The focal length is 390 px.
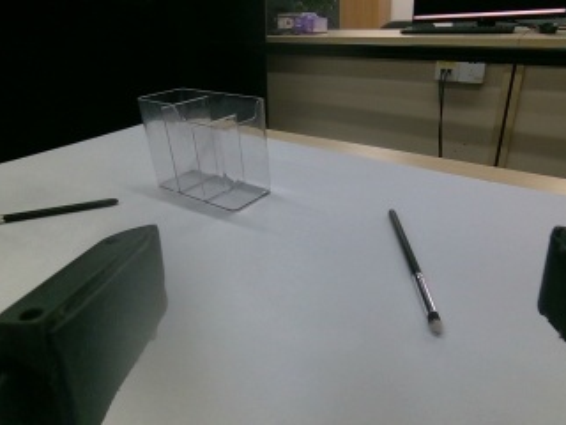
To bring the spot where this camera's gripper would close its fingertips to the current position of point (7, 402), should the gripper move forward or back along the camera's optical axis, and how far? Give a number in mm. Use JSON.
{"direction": "back", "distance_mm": 55}

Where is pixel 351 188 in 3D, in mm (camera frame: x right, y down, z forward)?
(75, -26, 417)

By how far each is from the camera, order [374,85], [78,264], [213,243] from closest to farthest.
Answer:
1. [78,264]
2. [213,243]
3. [374,85]

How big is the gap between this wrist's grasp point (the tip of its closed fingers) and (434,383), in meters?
0.132

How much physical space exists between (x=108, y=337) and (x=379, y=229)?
291 millimetres

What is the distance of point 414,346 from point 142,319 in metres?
0.182

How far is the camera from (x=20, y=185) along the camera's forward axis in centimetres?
48.6

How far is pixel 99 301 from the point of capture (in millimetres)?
66

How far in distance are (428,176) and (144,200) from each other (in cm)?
31.7

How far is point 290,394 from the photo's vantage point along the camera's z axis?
199 millimetres

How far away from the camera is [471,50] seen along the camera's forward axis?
37.97 inches

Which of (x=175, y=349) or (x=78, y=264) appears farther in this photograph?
(x=175, y=349)

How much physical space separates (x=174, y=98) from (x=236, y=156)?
12.6 centimetres

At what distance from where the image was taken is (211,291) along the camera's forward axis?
280 mm

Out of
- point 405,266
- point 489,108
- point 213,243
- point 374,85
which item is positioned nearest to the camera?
point 405,266

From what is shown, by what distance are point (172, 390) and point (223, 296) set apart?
75mm

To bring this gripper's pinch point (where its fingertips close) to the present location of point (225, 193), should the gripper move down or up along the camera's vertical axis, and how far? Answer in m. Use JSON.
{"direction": "up", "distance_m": 0.024}

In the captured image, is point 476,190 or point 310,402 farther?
point 476,190

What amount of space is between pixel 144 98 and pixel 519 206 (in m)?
0.392

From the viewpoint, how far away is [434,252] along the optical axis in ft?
0.976

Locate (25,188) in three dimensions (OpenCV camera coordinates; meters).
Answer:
(-0.302, -0.028, 0.477)

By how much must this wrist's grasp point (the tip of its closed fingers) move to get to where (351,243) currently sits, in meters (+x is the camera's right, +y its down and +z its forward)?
(0.039, 0.020, 0.209)

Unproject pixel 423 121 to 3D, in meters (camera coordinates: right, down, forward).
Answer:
(0.556, -0.360, 1.473)

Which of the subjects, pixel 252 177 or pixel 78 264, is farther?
pixel 252 177

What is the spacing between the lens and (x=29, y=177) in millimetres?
509

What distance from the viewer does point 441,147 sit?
1.478 meters

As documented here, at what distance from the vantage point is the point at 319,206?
1.256ft
